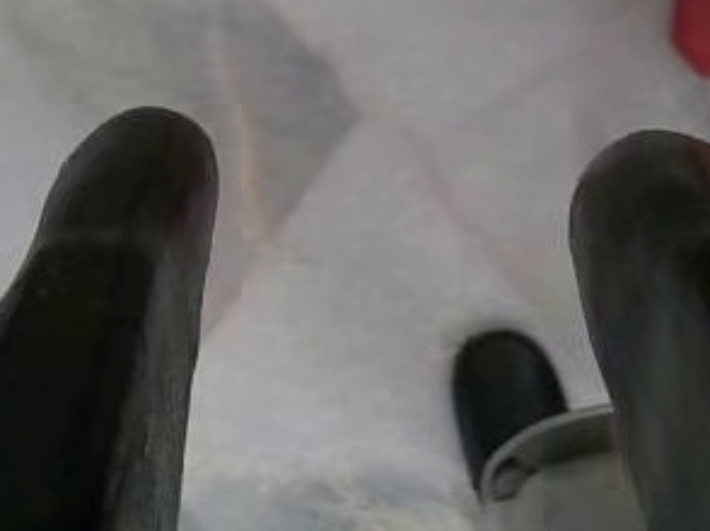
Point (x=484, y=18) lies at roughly 24.7 in from the camera.
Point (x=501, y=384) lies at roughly 24.7 in from the camera.
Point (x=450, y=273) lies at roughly 25.4 in from the camera.
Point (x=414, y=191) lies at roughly 25.2 in from the camera.
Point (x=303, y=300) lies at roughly 25.6 in from the camera.
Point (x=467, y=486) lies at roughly 25.8 in from the camera.
